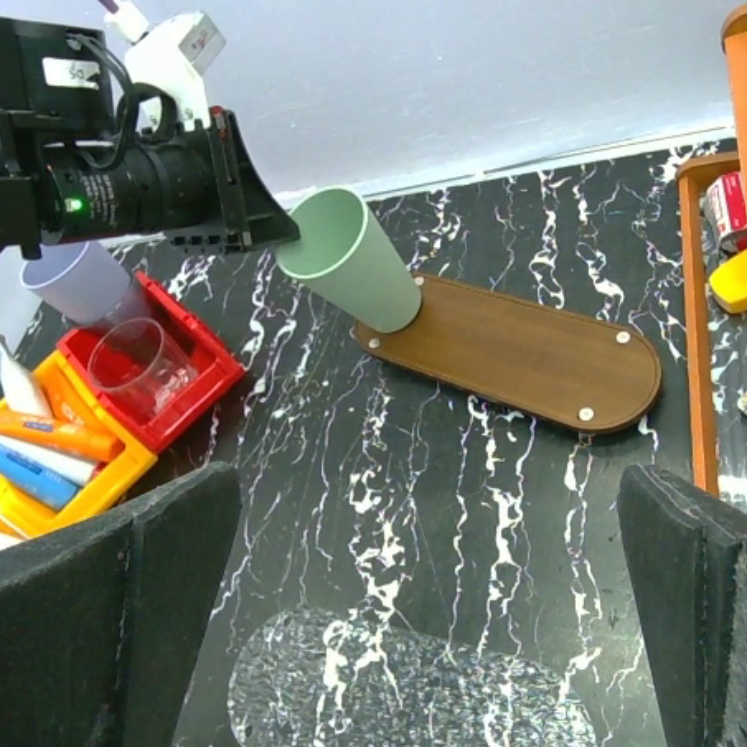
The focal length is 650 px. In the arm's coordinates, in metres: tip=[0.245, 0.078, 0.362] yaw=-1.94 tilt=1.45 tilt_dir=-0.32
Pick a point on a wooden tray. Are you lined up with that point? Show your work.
Wooden tray: at (587, 375)
Spot straight below the gripper: (622, 688)
Gap right in the image ≈ 0.007 m (as if seen from straight overhead; perspective puts the point's pixel left of the landing spot)
Gap up in the image ≈ 0.231 m
Image right, in the arm's axes = (cos(yaw), sin(yaw)) = (cos(-1.94), sin(-1.94)) = (-0.361, -0.933)
Image up, in the arm's axes = (-sin(yaw), cos(yaw)) = (0.933, -0.361)
Move = gap right × image right + gap up × image up = 0.007 × (-0.361, -0.933) + 0.231 × (0.933, -0.361) = (0.213, -0.090) m
Target = tip + move = (0.245, 0.078) + (0.213, -0.090) = (0.458, -0.012) m
Length of the move = √(0.213² + (-0.090)²) = 0.231 m
Lined up (within 0.02 m)? 0.231 ≥ 0.02, so no
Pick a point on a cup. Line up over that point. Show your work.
Cup: at (347, 259)
Spot straight below the gripper: (622, 688)
Gap right in the image ≈ -0.157 m
Gap up in the image ≈ 0.306 m
Image right, in the arm's axes = (cos(yaw), sin(yaw)) = (cos(-1.94), sin(-1.94)) = (-0.361, -0.933)
Image up, in the arm's axes = (-sin(yaw), cos(yaw)) = (0.933, -0.361)
Move = gap right × image right + gap up × image up = -0.157 × (-0.361, -0.933) + 0.306 × (0.933, -0.361) = (0.342, 0.036) m
Target = tip + move = (0.245, 0.078) + (0.342, 0.036) = (0.587, 0.114) m
Length of the move = √(0.342² + 0.036²) = 0.344 m
Already lined up (within 0.02 m)? 0.344 ≥ 0.02, so no
